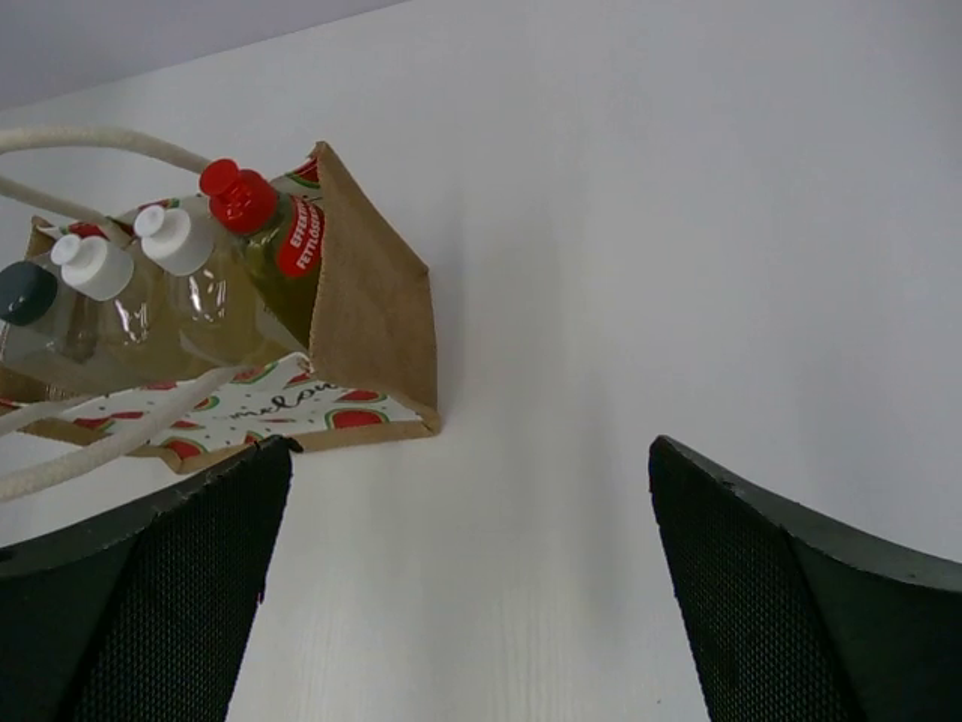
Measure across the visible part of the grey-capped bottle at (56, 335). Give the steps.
Actual span ≈ 5.9 cm
Opposite edges: (8, 367), (96, 310)
Apparent span = sqrt((96 - 8)^2 + (367 - 310)^2) = 105 px
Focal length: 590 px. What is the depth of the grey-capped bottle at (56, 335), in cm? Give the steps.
Depth = focal length * actual span / apparent span = 590 * 5.9 / 105 = 33.2 cm
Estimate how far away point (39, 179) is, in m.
0.656
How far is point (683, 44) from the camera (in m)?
0.482
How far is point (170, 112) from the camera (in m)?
0.636
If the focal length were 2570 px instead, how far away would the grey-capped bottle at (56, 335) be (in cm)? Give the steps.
Depth = focal length * actual span / apparent span = 2570 * 5.9 / 105 = 144.4 cm
